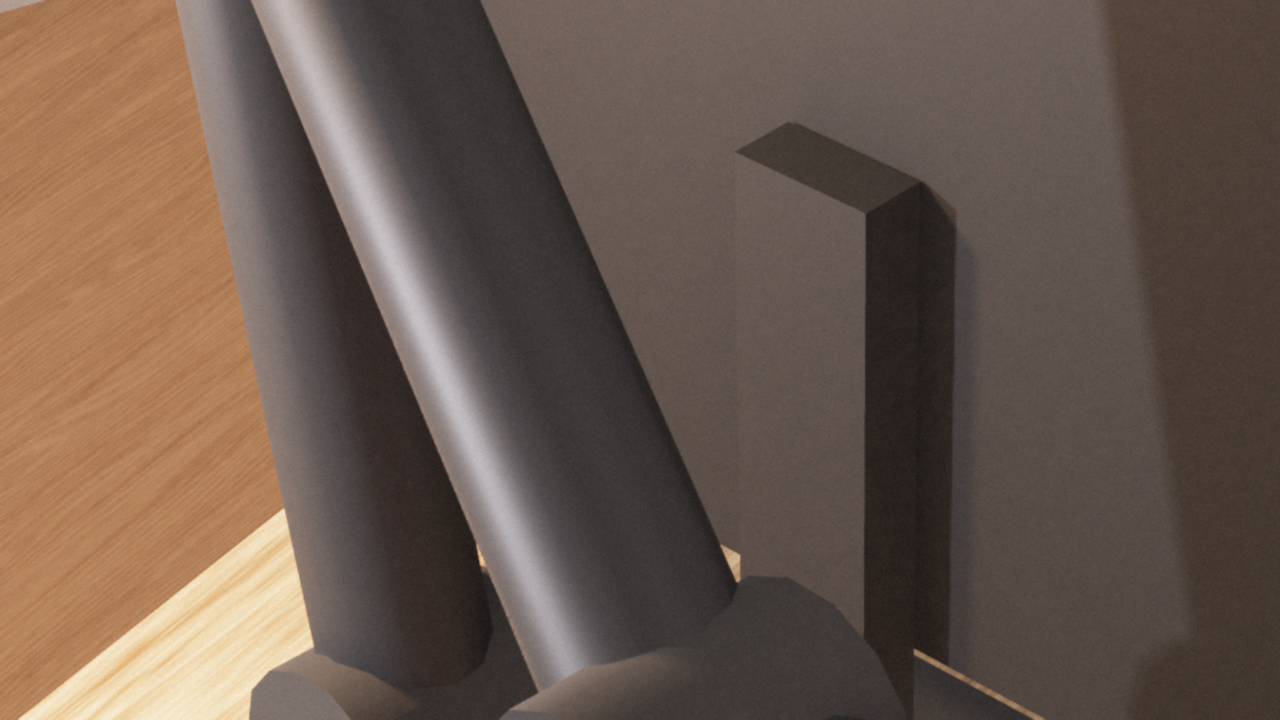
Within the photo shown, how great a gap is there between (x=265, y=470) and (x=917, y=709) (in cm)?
168.2

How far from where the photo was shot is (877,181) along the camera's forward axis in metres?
1.473

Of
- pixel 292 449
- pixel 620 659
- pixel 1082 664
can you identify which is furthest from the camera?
pixel 1082 664

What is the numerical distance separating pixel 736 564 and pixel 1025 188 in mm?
375

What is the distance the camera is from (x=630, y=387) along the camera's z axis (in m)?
1.117

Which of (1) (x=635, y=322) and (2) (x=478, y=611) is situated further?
(1) (x=635, y=322)

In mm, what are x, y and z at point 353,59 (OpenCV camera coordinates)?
(-69, -73, 1151)

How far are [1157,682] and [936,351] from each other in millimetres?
125

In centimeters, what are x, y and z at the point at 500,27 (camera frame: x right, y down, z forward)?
(-4.7, -11.1, 159.2)

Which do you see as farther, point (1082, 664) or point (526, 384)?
point (1082, 664)

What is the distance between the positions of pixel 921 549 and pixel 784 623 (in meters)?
0.469

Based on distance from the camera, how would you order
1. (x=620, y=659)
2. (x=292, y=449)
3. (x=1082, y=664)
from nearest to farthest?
(x=620, y=659) < (x=292, y=449) < (x=1082, y=664)

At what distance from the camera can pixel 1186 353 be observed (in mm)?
1421

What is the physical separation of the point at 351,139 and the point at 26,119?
2636 millimetres

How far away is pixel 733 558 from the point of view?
70.35 inches

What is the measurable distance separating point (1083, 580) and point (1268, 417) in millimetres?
114

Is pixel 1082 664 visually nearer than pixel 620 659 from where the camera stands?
No

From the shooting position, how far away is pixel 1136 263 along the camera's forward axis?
1420 mm

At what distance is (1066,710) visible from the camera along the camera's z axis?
1530mm

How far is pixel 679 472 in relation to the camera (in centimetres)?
111.3

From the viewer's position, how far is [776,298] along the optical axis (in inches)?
59.25

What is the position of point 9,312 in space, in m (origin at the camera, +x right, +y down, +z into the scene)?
(-0.465, -0.035, 3.512)

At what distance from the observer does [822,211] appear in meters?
1.471
